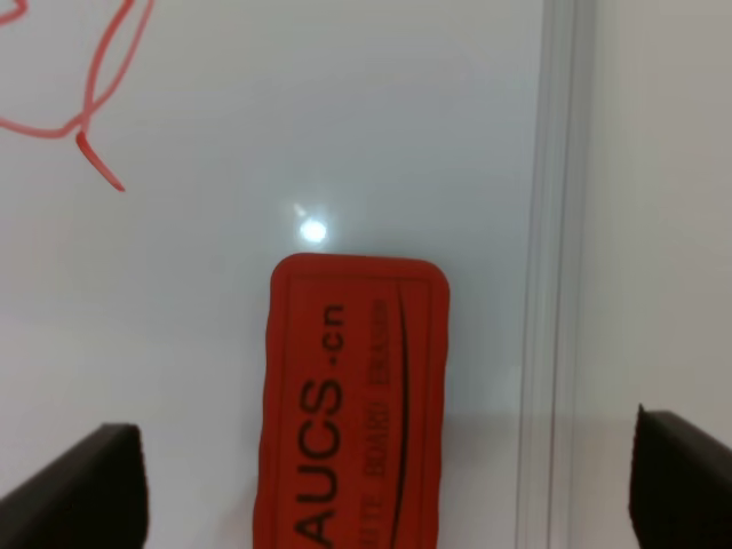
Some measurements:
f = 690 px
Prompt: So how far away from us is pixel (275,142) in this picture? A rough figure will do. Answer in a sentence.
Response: The range from the camera to pixel (275,142) is 25 cm.

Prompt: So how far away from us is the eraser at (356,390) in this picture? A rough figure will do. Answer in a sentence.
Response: The range from the camera to the eraser at (356,390) is 22 cm.

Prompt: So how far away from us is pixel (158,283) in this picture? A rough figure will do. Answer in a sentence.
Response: The range from the camera to pixel (158,283) is 24 cm.

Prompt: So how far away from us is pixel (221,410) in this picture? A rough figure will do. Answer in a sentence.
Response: The range from the camera to pixel (221,410) is 24 cm.

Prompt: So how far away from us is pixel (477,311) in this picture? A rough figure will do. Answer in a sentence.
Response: The range from the camera to pixel (477,311) is 24 cm.

